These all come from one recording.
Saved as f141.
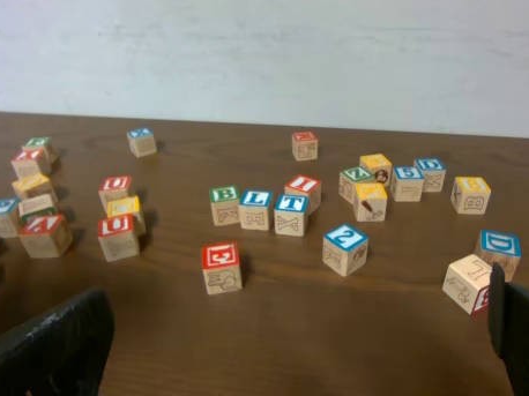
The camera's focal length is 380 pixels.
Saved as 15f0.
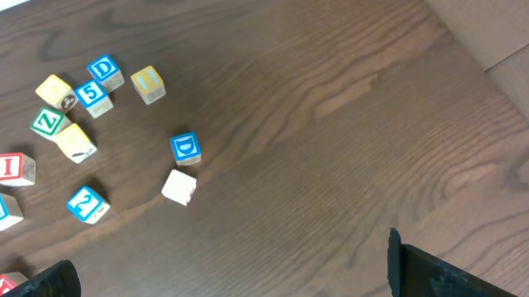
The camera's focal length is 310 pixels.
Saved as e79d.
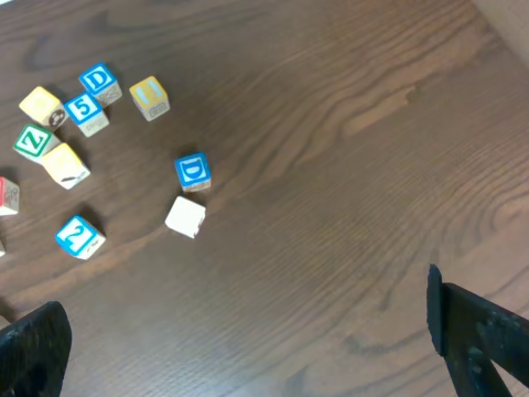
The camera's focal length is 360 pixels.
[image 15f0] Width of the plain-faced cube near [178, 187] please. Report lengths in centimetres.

3.3

